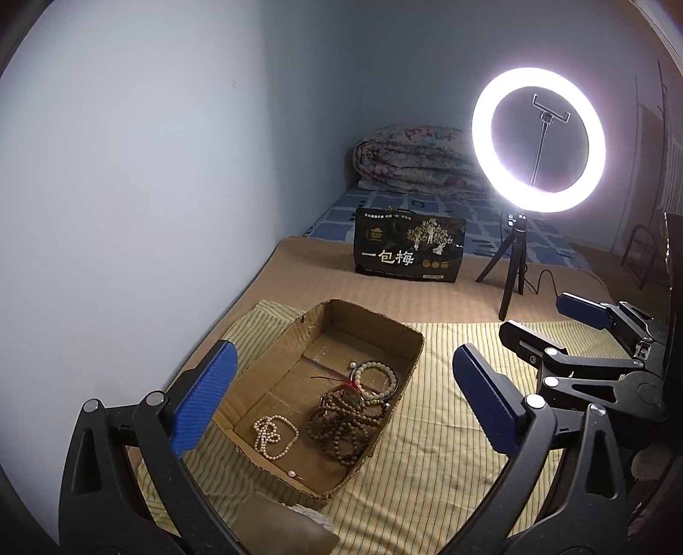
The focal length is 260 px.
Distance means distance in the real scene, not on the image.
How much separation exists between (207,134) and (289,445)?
0.486m

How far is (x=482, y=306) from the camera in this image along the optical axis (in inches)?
18.73

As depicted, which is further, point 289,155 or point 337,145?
point 337,145

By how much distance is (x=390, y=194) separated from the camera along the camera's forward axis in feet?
3.779

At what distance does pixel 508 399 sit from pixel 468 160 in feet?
3.921

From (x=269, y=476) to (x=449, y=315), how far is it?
0.400 metres

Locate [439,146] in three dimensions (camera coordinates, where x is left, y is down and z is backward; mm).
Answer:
(-427, -533, -1001)

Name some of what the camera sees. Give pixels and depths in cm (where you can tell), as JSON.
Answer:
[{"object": "small tripod", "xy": [520, 240], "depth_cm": 41.2}, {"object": "shallow cardboard box", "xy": [375, 328], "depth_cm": 38.8}, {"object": "pale green bead bracelet", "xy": [375, 380]}, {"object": "folded quilt", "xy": [418, 158], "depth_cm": 107.4}, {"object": "striped yellow cloth", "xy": [448, 448], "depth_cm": 24.8}, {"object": "pearl necklace", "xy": [273, 437]}]

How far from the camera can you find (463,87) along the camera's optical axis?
1074 mm

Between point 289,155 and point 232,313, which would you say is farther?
point 289,155

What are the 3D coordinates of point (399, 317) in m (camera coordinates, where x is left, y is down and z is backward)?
(-0.104, 0.089, -0.466)

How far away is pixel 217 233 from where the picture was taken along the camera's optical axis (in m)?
0.449

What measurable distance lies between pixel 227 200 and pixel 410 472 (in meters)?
0.528

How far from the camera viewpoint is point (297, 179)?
733 millimetres

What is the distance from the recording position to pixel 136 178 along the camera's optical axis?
256 millimetres

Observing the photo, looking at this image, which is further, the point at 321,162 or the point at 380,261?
the point at 321,162

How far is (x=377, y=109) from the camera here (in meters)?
1.263

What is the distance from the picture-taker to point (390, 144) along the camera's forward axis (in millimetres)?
1053
